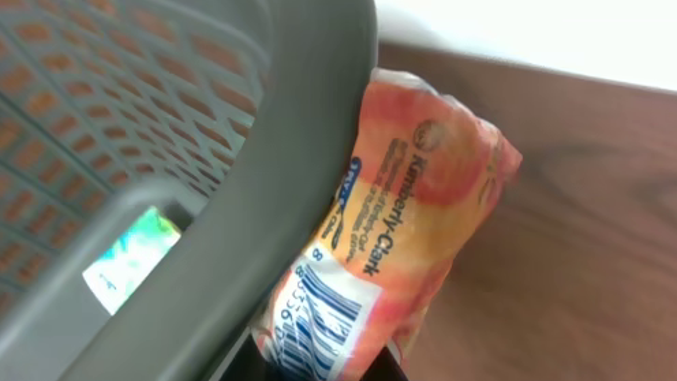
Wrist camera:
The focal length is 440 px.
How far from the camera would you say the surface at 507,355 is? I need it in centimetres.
About 31.4 cm
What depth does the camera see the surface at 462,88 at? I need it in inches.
About 16.3 in
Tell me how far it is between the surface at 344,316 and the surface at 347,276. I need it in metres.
About 0.006 m
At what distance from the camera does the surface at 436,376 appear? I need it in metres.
About 0.313 m
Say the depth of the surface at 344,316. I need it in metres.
About 0.069 m
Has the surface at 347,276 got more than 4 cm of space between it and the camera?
Yes
